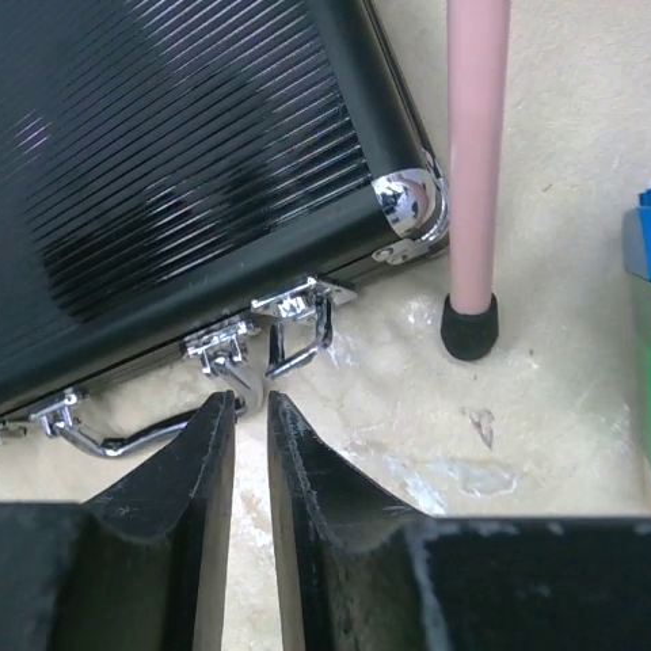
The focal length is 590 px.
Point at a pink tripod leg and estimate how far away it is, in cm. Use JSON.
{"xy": [471, 345], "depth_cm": 20.7}
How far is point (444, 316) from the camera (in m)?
0.21
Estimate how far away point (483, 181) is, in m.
0.16
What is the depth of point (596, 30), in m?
0.21
